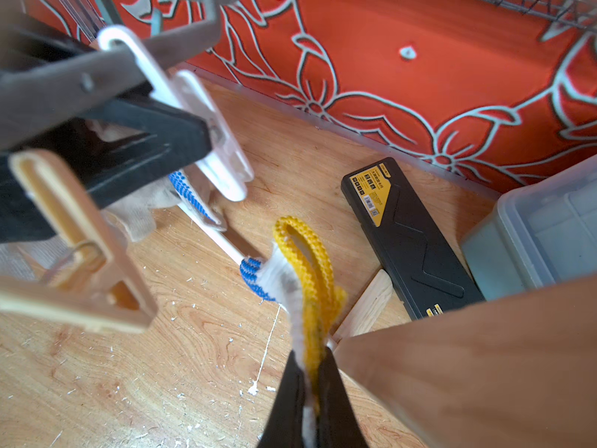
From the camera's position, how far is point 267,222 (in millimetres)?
370

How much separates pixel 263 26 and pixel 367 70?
0.165 meters

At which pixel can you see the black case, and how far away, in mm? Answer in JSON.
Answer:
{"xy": [410, 239], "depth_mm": 329}

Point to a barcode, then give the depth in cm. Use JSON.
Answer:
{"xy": [367, 200], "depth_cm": 34.9}

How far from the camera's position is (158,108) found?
96mm

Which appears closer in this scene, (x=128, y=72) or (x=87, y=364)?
(x=128, y=72)

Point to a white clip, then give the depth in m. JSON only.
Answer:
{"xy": [212, 127], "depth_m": 0.111}

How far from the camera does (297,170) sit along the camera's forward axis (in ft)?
1.308

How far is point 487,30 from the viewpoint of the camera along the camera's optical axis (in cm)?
24.5

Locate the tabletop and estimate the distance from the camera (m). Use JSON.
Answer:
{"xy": [155, 368], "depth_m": 0.312}

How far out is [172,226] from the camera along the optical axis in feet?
1.222

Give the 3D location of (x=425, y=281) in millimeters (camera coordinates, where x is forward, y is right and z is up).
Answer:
(310, 161, -67)

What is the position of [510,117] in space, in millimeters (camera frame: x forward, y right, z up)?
(299, 267, 125)

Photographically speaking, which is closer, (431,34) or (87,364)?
(431,34)

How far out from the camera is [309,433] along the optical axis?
0.070 m

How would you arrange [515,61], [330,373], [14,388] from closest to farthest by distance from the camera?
1. [330,373]
2. [515,61]
3. [14,388]

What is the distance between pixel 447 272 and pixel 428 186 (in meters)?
0.134

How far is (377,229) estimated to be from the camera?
334 mm

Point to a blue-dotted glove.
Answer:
(309, 264)

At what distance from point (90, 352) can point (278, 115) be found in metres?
0.405

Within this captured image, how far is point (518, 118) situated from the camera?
29.5cm

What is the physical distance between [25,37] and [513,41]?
372 mm
